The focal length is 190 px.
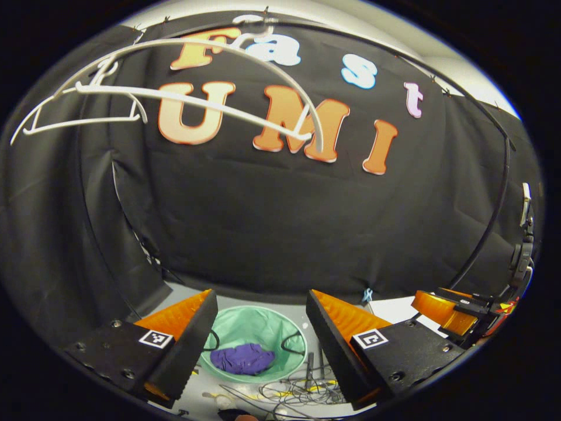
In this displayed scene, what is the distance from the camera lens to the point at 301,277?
109.2cm

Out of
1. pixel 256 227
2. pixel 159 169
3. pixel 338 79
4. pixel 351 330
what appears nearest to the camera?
pixel 351 330

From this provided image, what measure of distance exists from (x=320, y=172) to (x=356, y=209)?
26.4 centimetres

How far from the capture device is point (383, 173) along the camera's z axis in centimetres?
71.8

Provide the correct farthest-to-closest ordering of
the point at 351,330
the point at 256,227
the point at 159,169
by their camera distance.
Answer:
the point at 256,227
the point at 159,169
the point at 351,330

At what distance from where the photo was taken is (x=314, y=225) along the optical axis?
0.875m

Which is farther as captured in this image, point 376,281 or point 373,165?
point 376,281

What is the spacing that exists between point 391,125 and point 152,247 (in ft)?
4.608

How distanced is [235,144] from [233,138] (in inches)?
0.96

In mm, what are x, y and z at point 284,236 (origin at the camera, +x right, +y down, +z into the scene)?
(23, 145, 914)

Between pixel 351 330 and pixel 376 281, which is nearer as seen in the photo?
pixel 351 330

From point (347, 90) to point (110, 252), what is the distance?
4.406ft

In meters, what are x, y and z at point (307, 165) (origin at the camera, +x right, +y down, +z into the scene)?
(0.109, -0.203, 0.727)

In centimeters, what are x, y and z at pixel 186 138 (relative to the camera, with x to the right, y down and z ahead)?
(-34.7, -31.0, 59.1)

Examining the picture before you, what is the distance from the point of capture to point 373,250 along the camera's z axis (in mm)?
928

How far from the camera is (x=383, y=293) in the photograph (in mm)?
1140

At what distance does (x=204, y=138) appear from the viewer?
60.2 centimetres

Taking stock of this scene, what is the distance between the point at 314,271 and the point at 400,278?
64.7 centimetres

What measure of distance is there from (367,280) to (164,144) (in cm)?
142.1

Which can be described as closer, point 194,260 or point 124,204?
point 124,204

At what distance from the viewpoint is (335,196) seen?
0.794 metres

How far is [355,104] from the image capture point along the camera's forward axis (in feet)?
1.903

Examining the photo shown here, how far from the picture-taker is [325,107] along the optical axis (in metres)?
0.587
